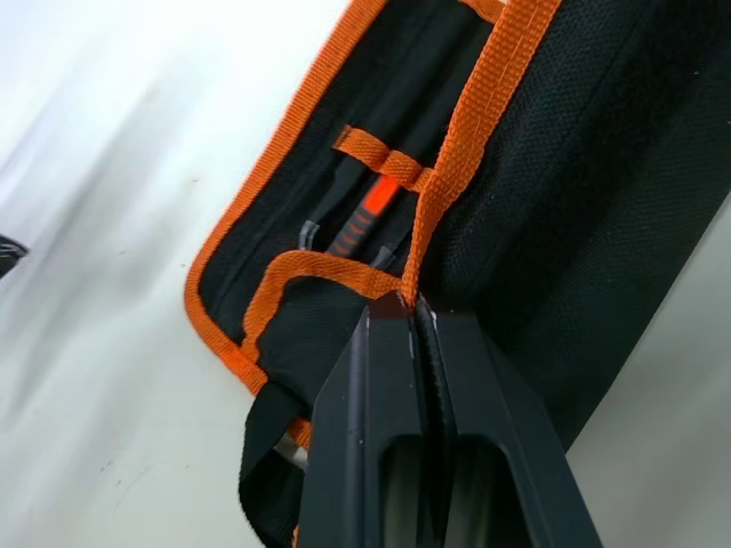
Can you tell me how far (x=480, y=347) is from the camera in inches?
2.77

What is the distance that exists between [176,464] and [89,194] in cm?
17.2

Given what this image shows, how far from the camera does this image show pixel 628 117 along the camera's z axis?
9.8cm

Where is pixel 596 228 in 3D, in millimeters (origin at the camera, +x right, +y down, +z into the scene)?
(53, -9, 102)

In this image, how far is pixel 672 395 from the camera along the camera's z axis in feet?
0.33

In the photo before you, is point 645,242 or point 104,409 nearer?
point 645,242

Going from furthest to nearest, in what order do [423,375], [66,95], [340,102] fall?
[66,95] → [340,102] → [423,375]

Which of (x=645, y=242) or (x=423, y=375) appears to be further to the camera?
(x=645, y=242)

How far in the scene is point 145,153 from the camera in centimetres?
24.7

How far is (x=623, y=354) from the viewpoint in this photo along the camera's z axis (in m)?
0.10

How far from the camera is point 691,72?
9.7cm

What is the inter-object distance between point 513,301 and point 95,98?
0.999 ft

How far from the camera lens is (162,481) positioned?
17.1cm

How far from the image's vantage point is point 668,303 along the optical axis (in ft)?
0.34

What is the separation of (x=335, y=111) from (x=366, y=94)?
1.3 cm

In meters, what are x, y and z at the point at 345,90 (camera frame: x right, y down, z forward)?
(-0.007, -0.067, 0.166)

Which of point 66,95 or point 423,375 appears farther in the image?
point 66,95

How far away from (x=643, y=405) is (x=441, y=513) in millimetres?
66

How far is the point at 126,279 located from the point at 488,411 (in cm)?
20.9

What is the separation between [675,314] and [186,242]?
0.19 m

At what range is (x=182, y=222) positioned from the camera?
21.4 cm

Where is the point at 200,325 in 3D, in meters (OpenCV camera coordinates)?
(-0.066, 0.023, 0.181)

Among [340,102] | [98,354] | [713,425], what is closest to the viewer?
[713,425]
